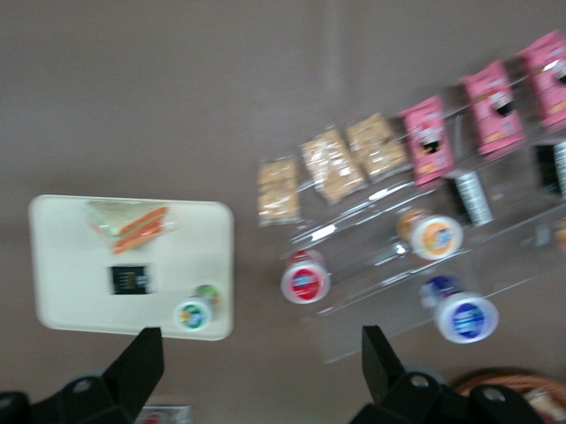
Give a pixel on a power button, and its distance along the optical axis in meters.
There isn't a power button in this view.
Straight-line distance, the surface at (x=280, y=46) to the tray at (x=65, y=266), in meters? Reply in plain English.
Straight line: 0.572 m.
